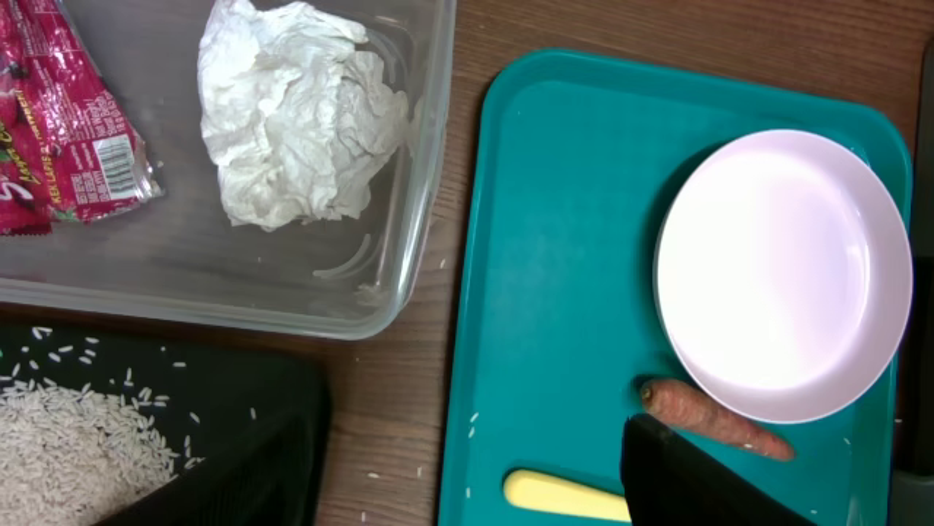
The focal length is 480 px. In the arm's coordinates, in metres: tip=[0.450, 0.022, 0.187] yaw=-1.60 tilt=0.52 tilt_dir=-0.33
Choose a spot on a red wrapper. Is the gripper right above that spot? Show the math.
Red wrapper: at (76, 177)
Going straight down, the gripper lands at: (411, 333)
Error right in the picture ≈ -0.175 m
Error up in the picture ≈ 0.083 m
Picture right, in the arm's axes = (cos(yaw), sin(yaw)) = (cos(-1.60), sin(-1.60)) = (-0.029, -1.000)
Picture up, in the arm's axes = (-sin(yaw), cos(yaw)) = (1.000, -0.029)
Move = error right × picture right + error up × picture up = -0.175 × (-0.029, -1.000) + 0.083 × (1.000, -0.029) = (0.088, 0.173) m
New position = tip + move = (0.450, 0.022) + (0.088, 0.173) = (0.538, 0.195) m
Distance to move = √(0.088² + 0.173²) = 0.194 m
Lined up (within 0.02 m)? 0.194 ≥ 0.02, so no
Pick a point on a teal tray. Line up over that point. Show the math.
Teal tray: at (601, 129)
Going straight down, the gripper lands at: (411, 333)
Error right in the picture ≈ 0.118 m
Error up in the picture ≈ 0.130 m
Picture right, in the arm's axes = (cos(yaw), sin(yaw)) = (cos(-1.60), sin(-1.60)) = (-0.029, -1.000)
Picture up, in the arm's axes = (-sin(yaw), cos(yaw)) = (1.000, -0.029)
Move = error right × picture right + error up × picture up = 0.118 × (-0.029, -1.000) + 0.130 × (1.000, -0.029) = (0.127, -0.122) m
New position = tip + move = (0.450, 0.022) + (0.127, -0.122) = (0.577, -0.100) m
Distance to move = √(0.127² + (-0.122)²) = 0.176 m
Already lined up (within 0.02 m)? 0.176 ≥ 0.02, so no
